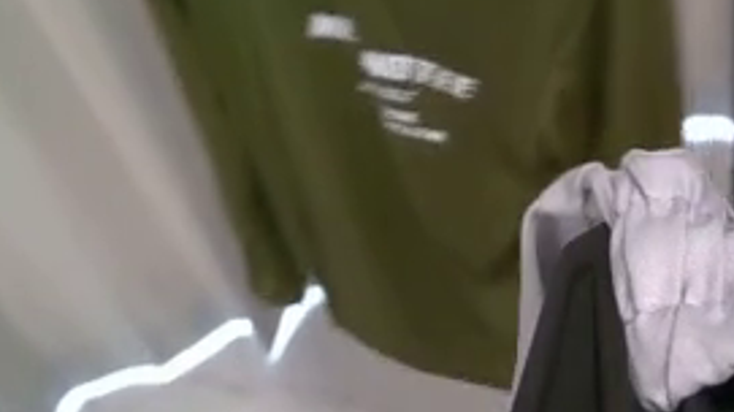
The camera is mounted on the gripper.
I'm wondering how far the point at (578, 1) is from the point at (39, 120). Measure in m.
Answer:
Somewhere around 0.975m.
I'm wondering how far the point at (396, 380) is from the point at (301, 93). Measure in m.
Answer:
Somewhere around 0.825m.
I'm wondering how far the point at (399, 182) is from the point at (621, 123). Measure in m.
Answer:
Somewhere around 0.225m.
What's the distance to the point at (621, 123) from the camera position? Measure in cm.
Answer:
Approximately 54.5cm.
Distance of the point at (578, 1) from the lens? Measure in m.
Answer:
Close to 0.513m.
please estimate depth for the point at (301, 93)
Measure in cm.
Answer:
Around 71.0cm.
